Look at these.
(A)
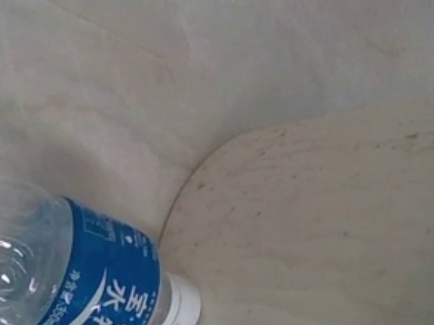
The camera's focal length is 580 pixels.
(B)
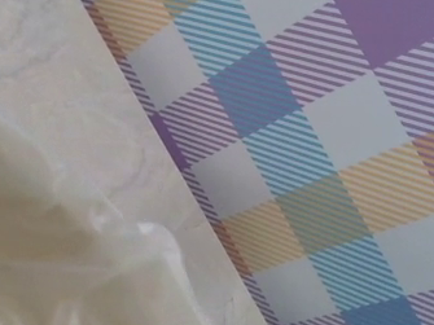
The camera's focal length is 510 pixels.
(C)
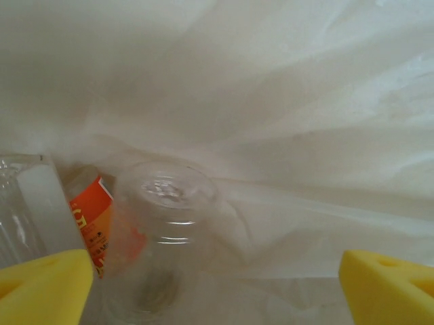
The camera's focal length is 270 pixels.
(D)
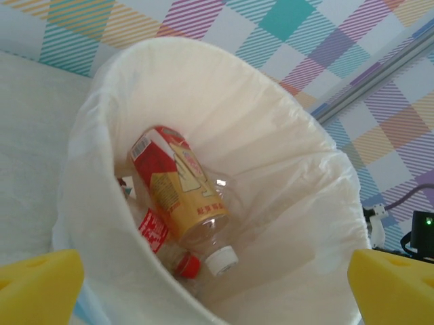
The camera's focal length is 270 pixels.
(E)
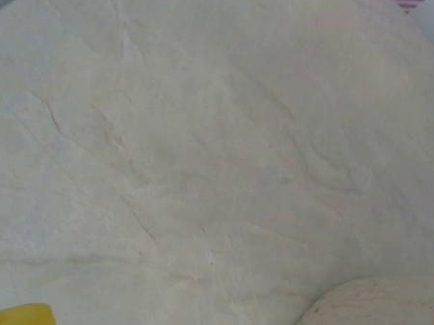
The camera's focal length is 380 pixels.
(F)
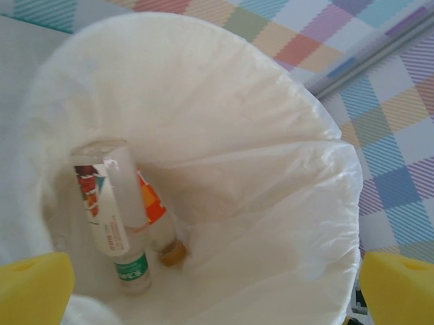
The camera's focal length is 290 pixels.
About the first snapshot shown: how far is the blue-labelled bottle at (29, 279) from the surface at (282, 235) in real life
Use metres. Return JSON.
{"estimate_m": 0.110}

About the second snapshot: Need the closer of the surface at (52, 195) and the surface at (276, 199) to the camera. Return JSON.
{"estimate": "surface at (52, 195)"}

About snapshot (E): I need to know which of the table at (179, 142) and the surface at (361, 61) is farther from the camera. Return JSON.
{"estimate": "surface at (361, 61)"}

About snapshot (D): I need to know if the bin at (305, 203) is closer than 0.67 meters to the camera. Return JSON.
{"estimate": true}

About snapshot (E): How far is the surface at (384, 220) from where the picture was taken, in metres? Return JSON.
{"estimate_m": 0.362}

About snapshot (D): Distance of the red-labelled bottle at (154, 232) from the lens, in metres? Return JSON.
{"estimate_m": 0.281}

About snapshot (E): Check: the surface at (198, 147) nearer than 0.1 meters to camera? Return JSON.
{"estimate": false}

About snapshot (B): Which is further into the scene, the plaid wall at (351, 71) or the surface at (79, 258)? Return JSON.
{"estimate": "plaid wall at (351, 71)"}

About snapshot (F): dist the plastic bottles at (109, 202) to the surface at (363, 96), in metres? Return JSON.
{"estimate_m": 0.740}

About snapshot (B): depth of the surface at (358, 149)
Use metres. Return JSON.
{"estimate_m": 0.616}

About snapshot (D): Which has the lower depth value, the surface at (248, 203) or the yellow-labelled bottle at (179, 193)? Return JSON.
{"estimate": "yellow-labelled bottle at (179, 193)"}

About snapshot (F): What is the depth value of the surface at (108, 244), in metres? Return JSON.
{"estimate_m": 0.342}

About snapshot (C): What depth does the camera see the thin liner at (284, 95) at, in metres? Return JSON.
{"estimate_m": 0.107}

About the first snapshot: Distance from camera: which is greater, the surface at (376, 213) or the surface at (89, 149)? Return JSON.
{"estimate": "surface at (89, 149)"}

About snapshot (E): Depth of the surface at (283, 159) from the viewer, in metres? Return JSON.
{"estimate_m": 0.342}

